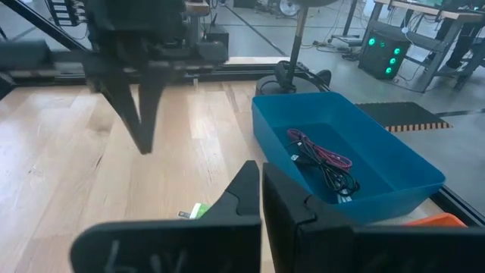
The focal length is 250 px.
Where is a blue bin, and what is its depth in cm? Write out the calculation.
Location: (399, 179)
Endpoints: (263, 96), (411, 210)
Size in the image = √((411 - 263)² + (210 - 96)²) = 187 px
True size ≈ 28.6 cm
Depth = focal length × true size / size in the image = 250 × 28.6 / 187 = 38.2 cm
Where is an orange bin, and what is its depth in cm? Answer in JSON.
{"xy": [445, 219], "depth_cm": 26.7}
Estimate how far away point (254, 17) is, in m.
4.49
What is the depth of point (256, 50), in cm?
321.0
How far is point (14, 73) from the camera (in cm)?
17.5
